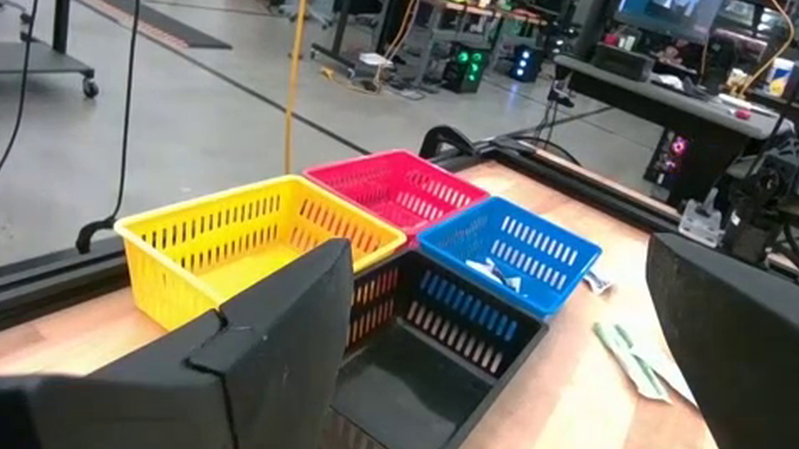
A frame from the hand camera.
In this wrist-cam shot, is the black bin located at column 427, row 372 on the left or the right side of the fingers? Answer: left
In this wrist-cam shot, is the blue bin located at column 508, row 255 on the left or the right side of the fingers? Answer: right
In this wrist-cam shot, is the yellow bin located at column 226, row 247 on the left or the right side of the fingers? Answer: left
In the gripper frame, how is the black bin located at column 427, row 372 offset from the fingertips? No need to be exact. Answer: left by 2 centimeters, down by 20 centimeters, forward by 19 centimeters
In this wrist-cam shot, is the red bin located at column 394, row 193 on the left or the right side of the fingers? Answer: left
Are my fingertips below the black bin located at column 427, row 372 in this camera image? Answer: no
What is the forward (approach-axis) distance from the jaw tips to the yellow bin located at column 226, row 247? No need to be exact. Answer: 23 centimeters
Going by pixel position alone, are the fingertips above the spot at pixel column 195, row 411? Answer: yes
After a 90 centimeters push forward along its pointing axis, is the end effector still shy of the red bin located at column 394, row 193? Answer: no
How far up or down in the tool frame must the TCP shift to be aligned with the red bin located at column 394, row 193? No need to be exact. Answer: down by 16 centimeters
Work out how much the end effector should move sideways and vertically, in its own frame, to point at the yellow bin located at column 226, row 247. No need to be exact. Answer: left by 16 centimeters, down by 13 centimeters
